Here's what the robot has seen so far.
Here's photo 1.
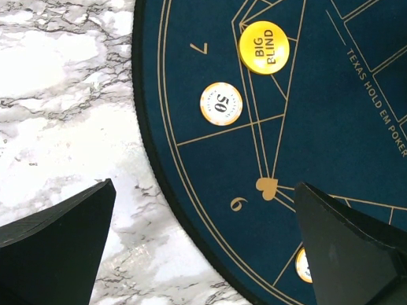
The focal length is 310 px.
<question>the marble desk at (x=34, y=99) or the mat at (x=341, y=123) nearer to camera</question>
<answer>marble desk</answer>
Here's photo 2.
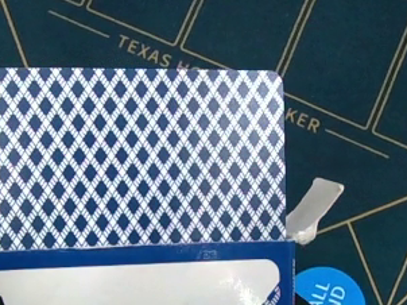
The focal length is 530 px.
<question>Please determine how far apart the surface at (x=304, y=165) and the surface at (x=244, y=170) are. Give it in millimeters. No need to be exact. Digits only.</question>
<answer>228</answer>
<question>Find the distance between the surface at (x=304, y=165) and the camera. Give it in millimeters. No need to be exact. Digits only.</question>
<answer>323</answer>
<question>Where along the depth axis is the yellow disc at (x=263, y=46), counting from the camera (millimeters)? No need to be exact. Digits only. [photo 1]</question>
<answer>289</answer>
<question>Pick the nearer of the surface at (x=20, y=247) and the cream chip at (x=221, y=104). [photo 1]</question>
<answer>surface at (x=20, y=247)</answer>
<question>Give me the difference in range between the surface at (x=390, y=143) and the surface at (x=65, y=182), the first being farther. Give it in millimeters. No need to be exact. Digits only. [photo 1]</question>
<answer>54</answer>
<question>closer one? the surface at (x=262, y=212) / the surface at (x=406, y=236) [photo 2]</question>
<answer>surface at (x=262, y=212)</answer>
